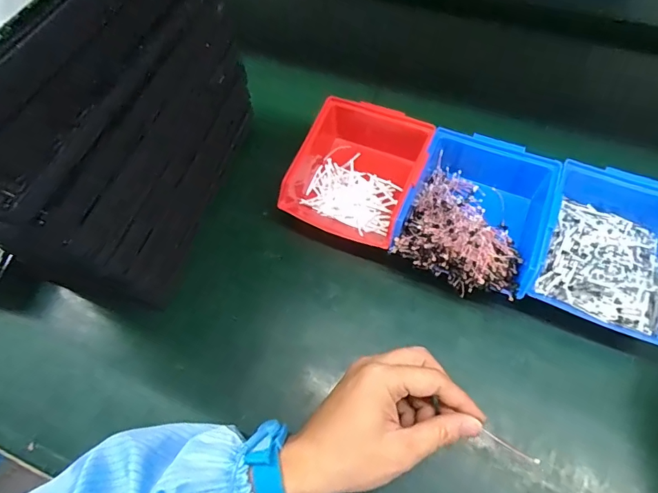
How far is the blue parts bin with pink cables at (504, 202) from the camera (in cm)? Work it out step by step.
Opposite edges: (402, 209), (539, 268)
Actual size: about 14.5 cm
Size in pixels = sqrt((539 - 402)^2 + (268 - 209)^2) = 149 px
Focal length: about 430 px
Depth = focal length * actual size / size in pixels = 430 * 14.5 / 149 = 41.8 cm
